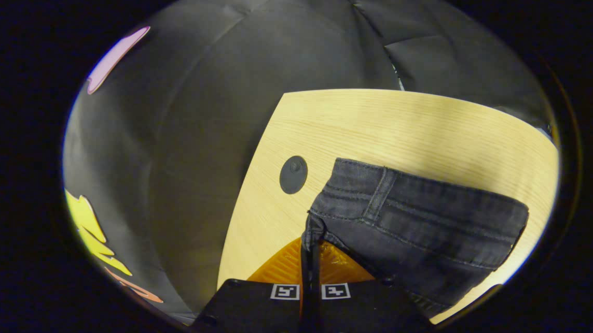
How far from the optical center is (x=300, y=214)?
7.73 inches

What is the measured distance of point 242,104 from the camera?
0.940 feet

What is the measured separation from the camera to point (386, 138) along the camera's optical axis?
13.6 cm

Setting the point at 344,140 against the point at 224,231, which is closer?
the point at 344,140

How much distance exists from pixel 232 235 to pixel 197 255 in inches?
5.40

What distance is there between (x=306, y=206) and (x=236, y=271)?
290 mm

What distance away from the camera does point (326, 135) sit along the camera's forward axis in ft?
0.655

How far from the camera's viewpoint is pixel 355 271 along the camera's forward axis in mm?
78

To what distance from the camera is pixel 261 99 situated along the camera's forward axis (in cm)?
30.6

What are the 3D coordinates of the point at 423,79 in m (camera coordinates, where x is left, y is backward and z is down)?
(-0.484, -0.419, -0.396)

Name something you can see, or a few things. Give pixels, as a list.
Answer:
- dark jeans (416,222)

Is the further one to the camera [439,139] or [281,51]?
[281,51]

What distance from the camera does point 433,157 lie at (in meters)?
0.099

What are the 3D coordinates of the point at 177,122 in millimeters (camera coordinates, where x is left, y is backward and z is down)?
(201, -217, -84)

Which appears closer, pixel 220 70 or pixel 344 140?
pixel 344 140

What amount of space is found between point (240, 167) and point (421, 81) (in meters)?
0.724

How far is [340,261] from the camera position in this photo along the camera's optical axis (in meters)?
0.093

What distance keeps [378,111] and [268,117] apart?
0.239m
